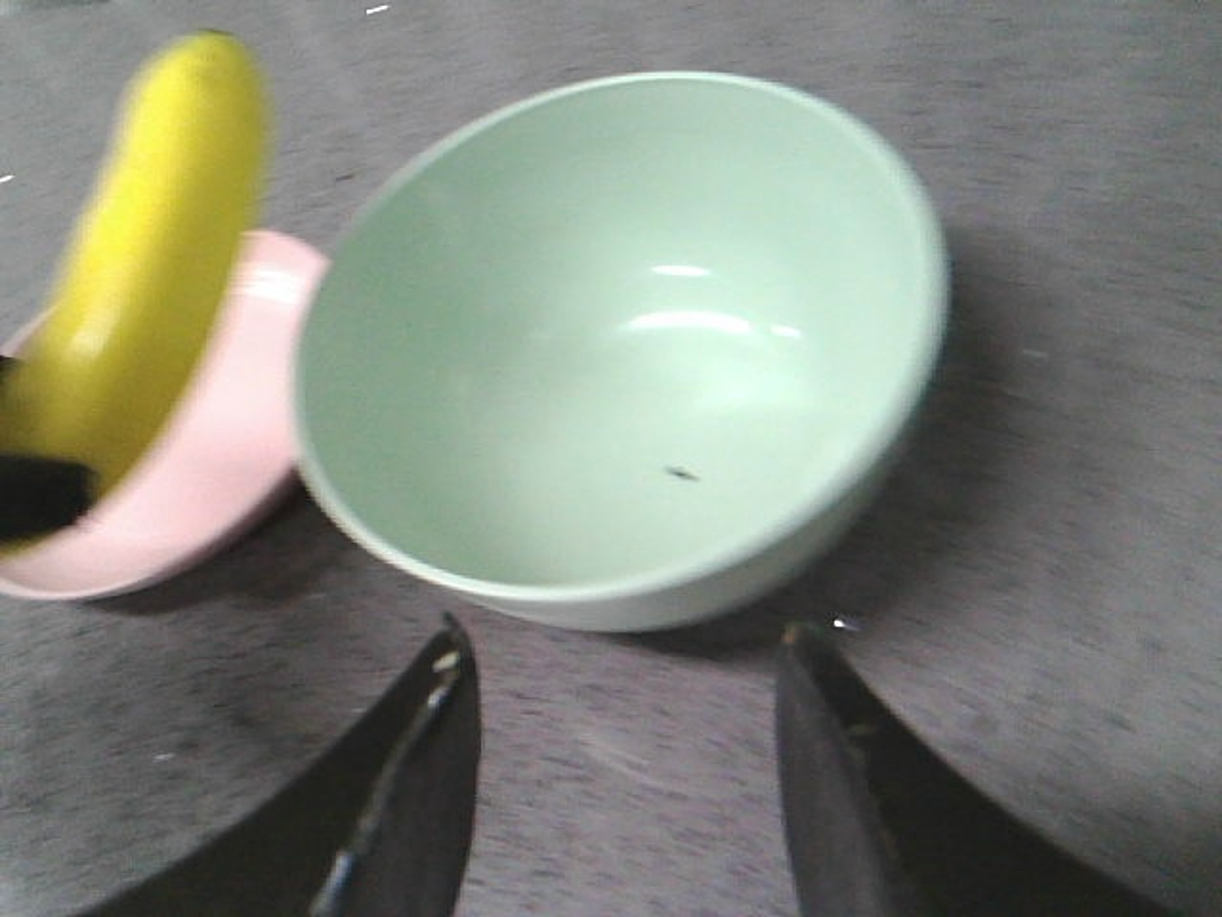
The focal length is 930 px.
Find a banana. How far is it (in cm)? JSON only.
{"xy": [90, 392], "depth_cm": 24.4}
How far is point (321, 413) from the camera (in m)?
0.296
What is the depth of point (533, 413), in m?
0.349
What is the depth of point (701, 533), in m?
0.305
